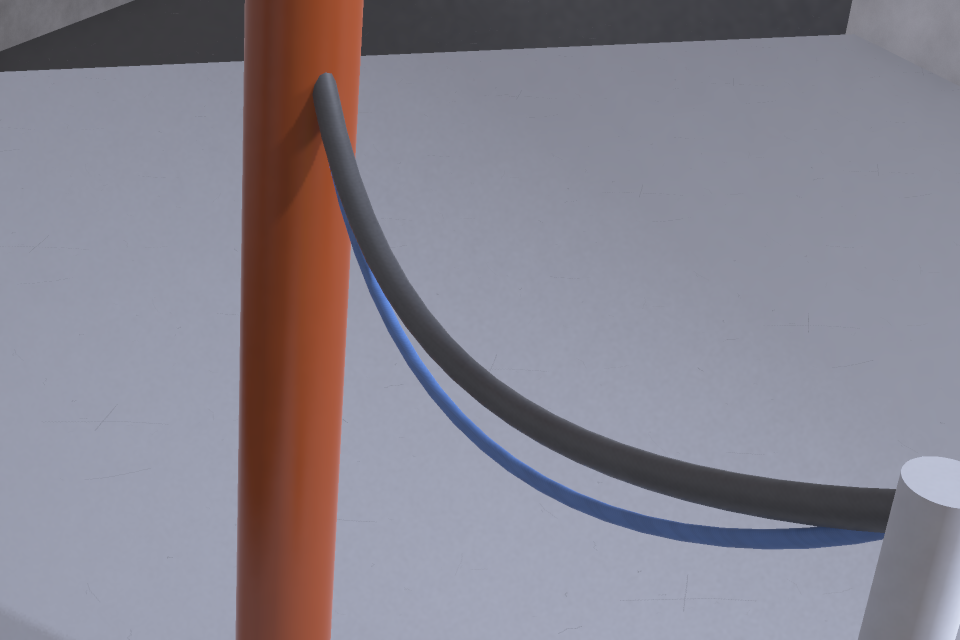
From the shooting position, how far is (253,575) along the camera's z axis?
16.58 inches

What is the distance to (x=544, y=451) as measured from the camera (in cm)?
66.0

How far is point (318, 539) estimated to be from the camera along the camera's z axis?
41.7cm

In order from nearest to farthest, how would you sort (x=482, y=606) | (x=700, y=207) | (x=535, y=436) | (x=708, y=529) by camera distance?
(x=708, y=529)
(x=535, y=436)
(x=482, y=606)
(x=700, y=207)

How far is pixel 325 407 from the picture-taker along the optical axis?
0.398 metres

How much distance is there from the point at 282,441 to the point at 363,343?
33.7 cm

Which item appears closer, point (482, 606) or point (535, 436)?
point (535, 436)

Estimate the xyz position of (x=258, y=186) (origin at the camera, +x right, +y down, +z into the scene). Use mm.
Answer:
(-55, -33, 368)

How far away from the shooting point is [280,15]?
1.134 feet

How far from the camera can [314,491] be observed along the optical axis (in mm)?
408

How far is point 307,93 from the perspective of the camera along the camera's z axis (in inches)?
13.93

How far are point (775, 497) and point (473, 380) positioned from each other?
0.310ft

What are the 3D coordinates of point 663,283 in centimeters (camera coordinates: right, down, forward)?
(10.2, -2.0, 82.7)

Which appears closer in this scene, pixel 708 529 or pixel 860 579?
pixel 708 529

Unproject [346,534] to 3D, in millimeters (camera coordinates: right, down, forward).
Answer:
(-53, 85, 592)

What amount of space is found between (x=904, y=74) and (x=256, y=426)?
0.956 metres

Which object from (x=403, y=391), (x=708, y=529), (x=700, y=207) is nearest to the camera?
(x=708, y=529)

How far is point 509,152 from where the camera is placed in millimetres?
989

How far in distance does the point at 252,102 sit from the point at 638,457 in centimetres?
15.2

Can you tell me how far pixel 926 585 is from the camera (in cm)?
19.7

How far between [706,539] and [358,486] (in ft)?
1.278

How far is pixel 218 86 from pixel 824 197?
0.428 meters

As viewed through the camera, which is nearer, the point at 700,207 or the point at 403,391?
the point at 403,391
